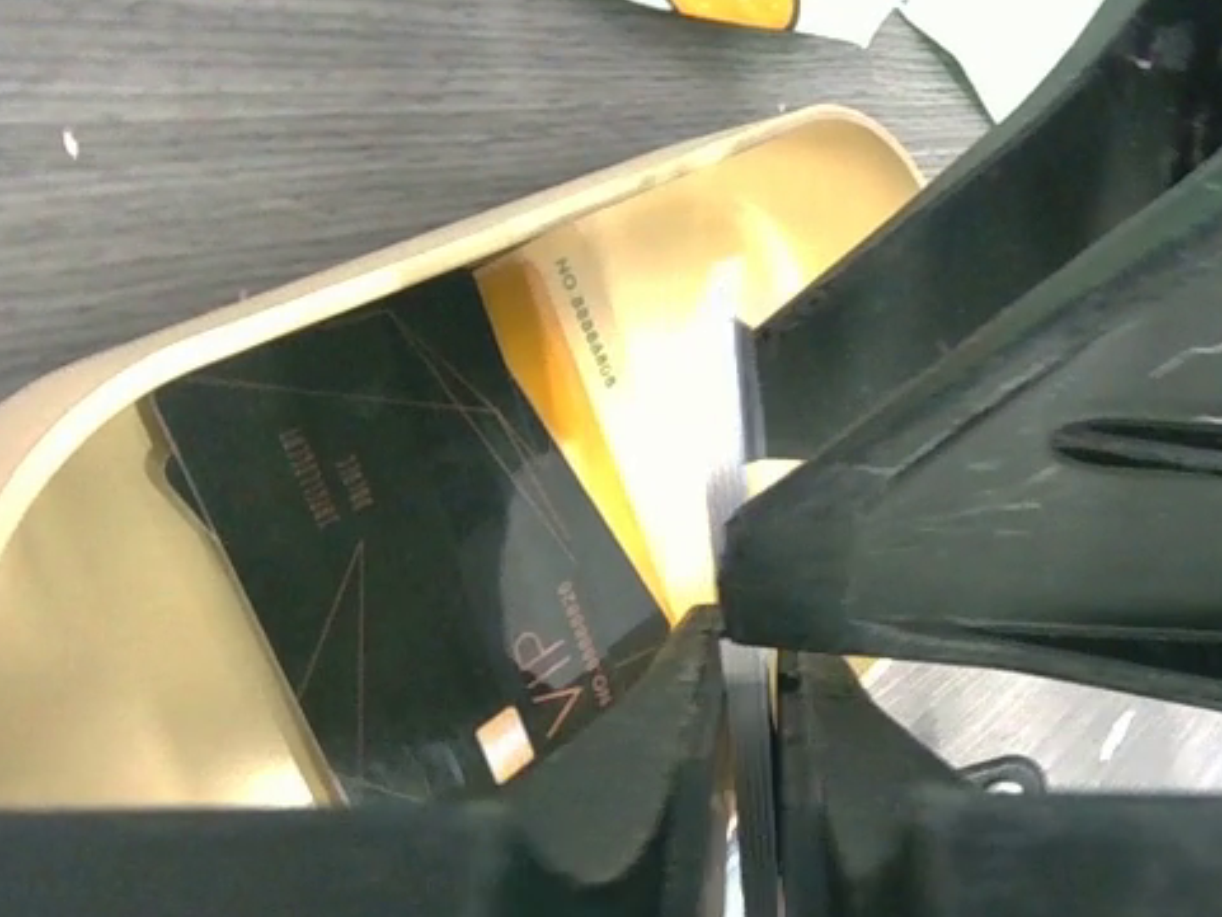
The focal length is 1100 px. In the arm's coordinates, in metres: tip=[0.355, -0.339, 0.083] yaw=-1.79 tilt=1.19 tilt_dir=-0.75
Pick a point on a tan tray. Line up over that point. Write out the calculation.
Tan tray: at (67, 661)
Spot straight below the gripper: (748, 633)
Gap right in the picture ≈ -0.063 m
Gap up in the picture ≈ -0.003 m
Picture right, in the arm's axes = (cos(yaw), sin(yaw)) = (cos(-1.79), sin(-1.79)) = (-0.217, -0.976)
Picture up, in the arm's axes = (-sin(yaw), cos(yaw)) = (0.976, -0.217)
Move = gap right × picture right + gap up × picture up = -0.063 × (-0.217, -0.976) + (-0.003) × (0.976, -0.217) = (0.011, 0.062) m
Target = tip + move = (0.355, -0.339) + (0.011, 0.062) = (0.366, -0.277) m
Length of the move = √(0.011² + 0.062²) = 0.063 m
Lined up to begin with (within 0.02 m)? 0.063 ≥ 0.02, so no
